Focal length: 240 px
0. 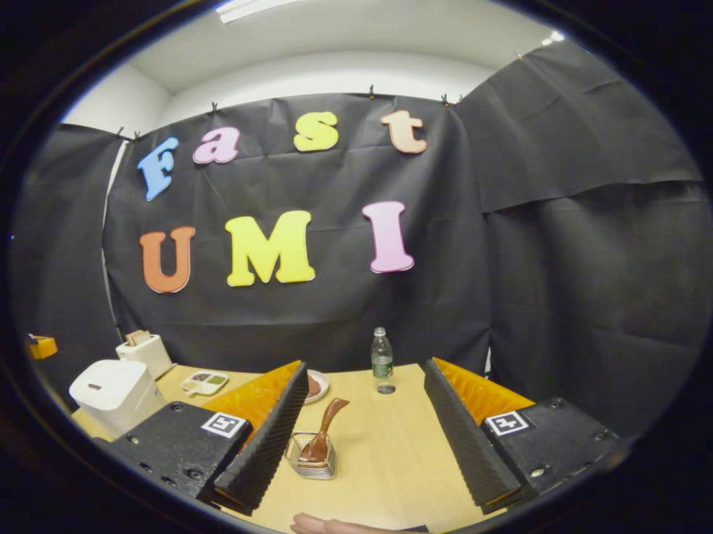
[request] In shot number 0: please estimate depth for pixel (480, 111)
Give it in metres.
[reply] 0.744 m
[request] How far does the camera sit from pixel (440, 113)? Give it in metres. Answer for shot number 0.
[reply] 0.896 m
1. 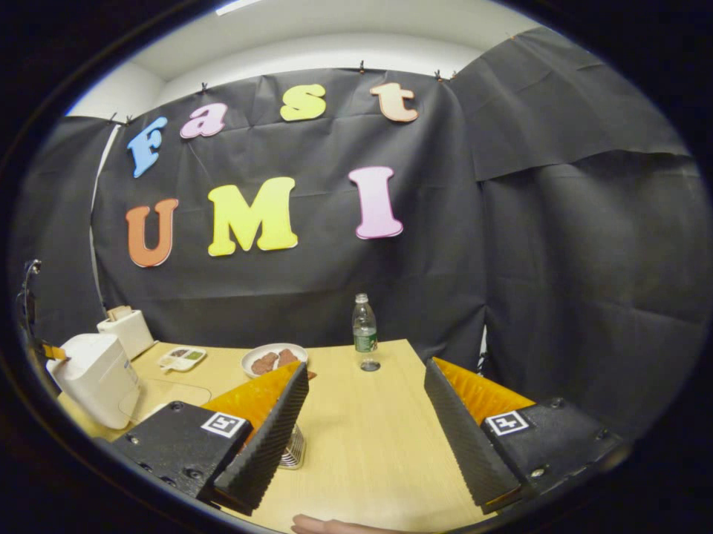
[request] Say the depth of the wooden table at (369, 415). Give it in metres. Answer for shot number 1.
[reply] 0.382 m
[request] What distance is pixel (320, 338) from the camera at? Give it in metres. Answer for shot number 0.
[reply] 0.853 m
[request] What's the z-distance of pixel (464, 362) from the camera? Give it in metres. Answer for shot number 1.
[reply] 0.921 m
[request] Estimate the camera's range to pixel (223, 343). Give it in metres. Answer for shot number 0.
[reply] 0.803 m
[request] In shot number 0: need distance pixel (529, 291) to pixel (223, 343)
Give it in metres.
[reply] 1.183 m
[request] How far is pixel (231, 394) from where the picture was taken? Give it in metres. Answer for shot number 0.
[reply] 0.090 m
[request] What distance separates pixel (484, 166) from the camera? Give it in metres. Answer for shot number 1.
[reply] 0.763 m
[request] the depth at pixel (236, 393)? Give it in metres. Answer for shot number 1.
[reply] 0.094 m
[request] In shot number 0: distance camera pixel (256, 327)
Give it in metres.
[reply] 0.828 m
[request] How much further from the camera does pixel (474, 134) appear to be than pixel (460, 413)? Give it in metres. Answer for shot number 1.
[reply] 0.686 m
